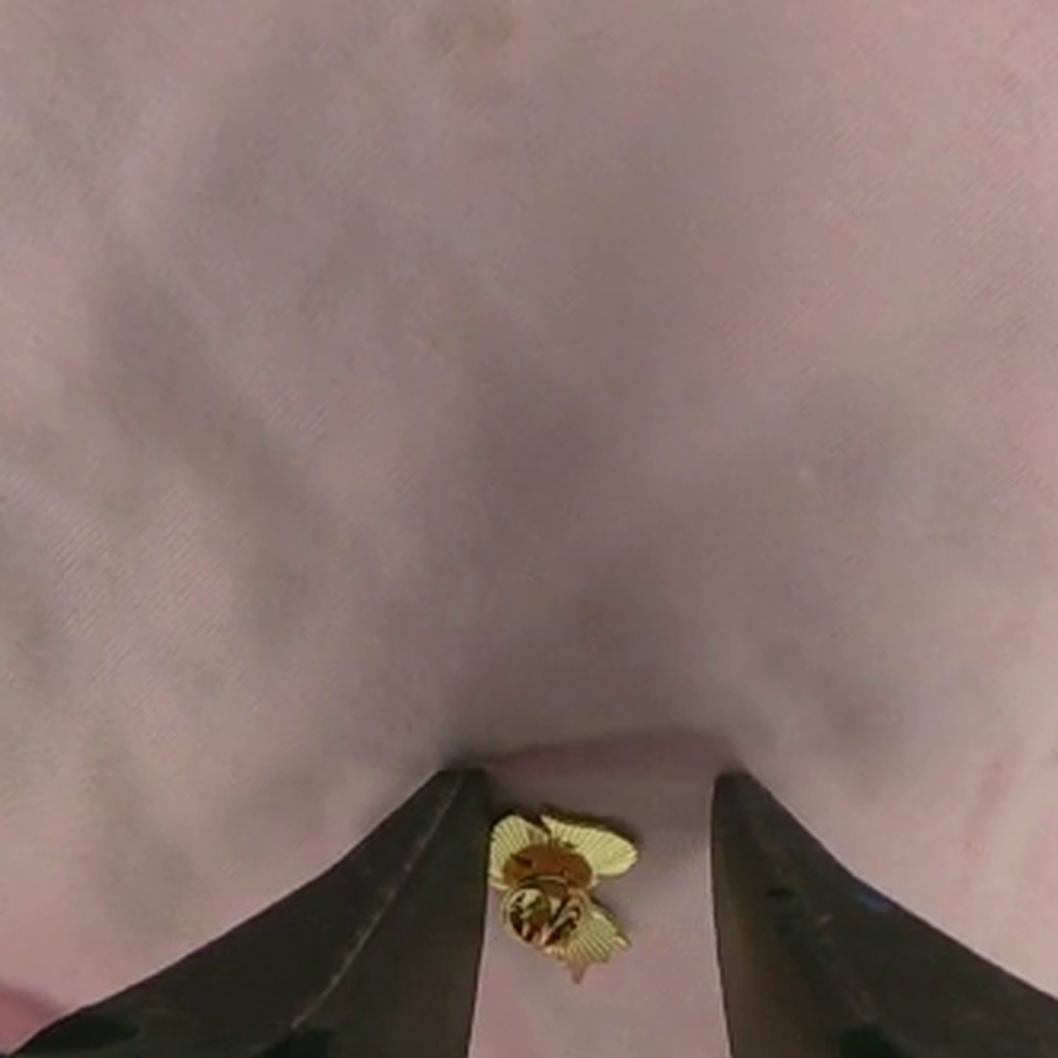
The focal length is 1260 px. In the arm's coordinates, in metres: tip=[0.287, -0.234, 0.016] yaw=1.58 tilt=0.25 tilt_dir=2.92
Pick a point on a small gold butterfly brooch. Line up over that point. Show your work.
Small gold butterfly brooch: pixel (549, 858)
Spot straight below the gripper: (594, 797)
Error right in the image ≈ -0.006 m
Error up in the image ≈ -0.007 m
Image right, in the arm's axes = (cos(yaw), sin(yaw)) = (cos(1.58), sin(1.58)) = (-0.009, 1.000)
Image up, in the arm's axes = (-sin(yaw), cos(yaw)) = (-1.000, -0.009)
Move = error right · image right + error up · image up = -0.006 · (-0.009, 1.000) + (-0.007) · (-1.000, -0.009) = (0.007, -0.006) m
Target = tip + move = (0.287, -0.234) + (0.007, -0.006) = (0.294, -0.240) m
Distance to move = √(0.007² + (-0.006)²) = 0.009 m
Lined up before the move (within 0.02 m)? 0.009 < 0.02, so yes
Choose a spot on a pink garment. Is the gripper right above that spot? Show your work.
Pink garment: pixel (989, 355)
Spot straight below the gripper: (594, 797)
Error right in the image ≈ 0.036 m
Error up in the image ≈ 0.057 m
Image right, in the arm's axes = (cos(yaw), sin(yaw)) = (cos(1.58), sin(1.58)) = (-0.009, 1.000)
Image up, in the arm's axes = (-sin(yaw), cos(yaw)) = (-1.000, -0.009)
Move = error right · image right + error up · image up = 0.036 · (-0.009, 1.000) + 0.057 · (-1.000, -0.009) = (-0.057, 0.035) m
Target = tip + move = (0.287, -0.234) + (-0.057, 0.035) = (0.230, -0.199) m
Distance to move = √((-0.057)² + 0.035²) = 0.067 m
Lined up (within 0.02 m)? 0.067 ≥ 0.02, so no
